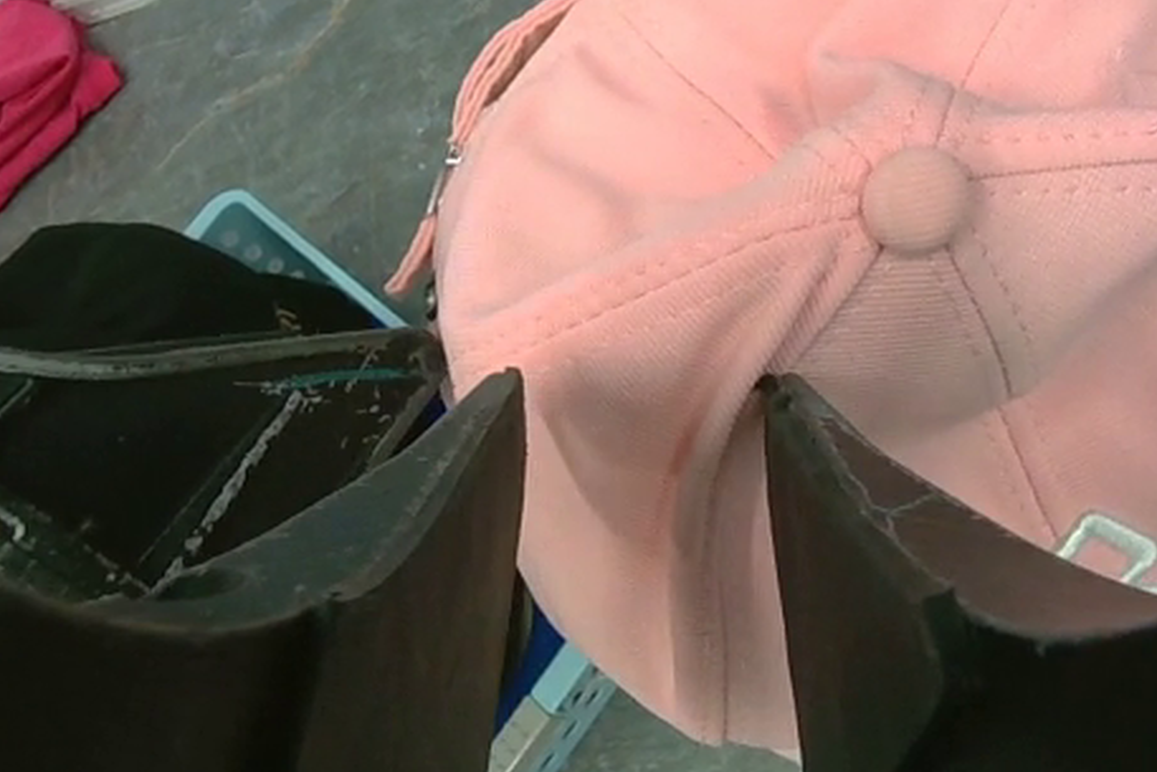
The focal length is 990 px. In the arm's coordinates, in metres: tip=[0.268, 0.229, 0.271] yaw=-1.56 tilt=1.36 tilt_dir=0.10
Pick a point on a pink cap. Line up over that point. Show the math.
Pink cap: at (900, 143)
Spot straight below the gripper: (650, 414)
Offset right in the image ≈ 0.042 m
Offset up in the image ≈ 0.036 m
Image right, in the arm's axes = (cos(yaw), sin(yaw)) = (cos(-1.56), sin(-1.56)) = (0.011, -1.000)
Image up, in the arm's axes = (-sin(yaw), cos(yaw)) = (1.000, 0.011)
Move = offset right * image right + offset up * image up = 0.042 * (0.011, -1.000) + 0.036 * (1.000, 0.011) = (0.036, -0.042) m
New position = tip + move = (0.268, 0.229) + (0.036, -0.042) = (0.304, 0.187) m
Length of the move = sqrt(0.036^2 + (-0.042)^2) = 0.055 m
Already lined up (within 0.02 m)? 0.055 >= 0.02, so no
